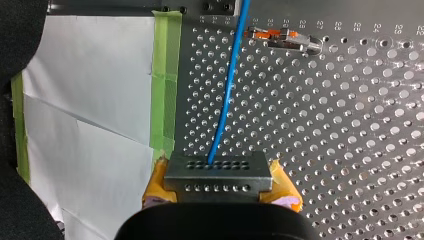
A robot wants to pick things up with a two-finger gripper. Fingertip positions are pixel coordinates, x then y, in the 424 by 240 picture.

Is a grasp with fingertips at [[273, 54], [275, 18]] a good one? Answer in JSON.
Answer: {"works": true}

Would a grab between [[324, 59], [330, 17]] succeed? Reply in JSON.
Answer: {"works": false, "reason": "misses"}

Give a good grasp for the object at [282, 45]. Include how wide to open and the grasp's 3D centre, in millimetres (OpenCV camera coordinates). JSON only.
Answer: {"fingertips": [[281, 57], [285, 17]], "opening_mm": 31, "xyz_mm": [56, -72, 240]}

